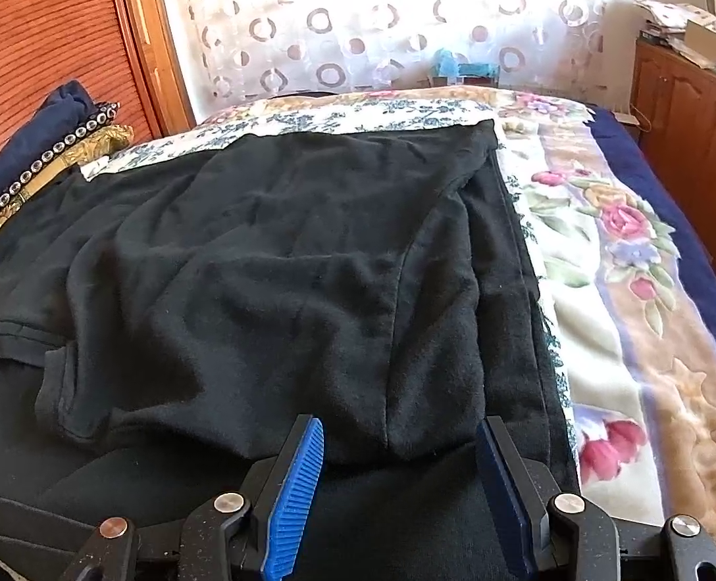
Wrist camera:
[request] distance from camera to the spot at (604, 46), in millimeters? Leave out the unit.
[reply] 1421
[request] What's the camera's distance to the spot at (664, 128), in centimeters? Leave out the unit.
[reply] 126.4
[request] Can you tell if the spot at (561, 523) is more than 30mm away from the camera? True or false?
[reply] True.
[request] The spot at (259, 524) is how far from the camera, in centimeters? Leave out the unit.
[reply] 6.8
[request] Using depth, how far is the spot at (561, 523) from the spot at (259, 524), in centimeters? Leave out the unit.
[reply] 5.9
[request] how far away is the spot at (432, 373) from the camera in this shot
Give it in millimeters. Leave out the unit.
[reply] 163
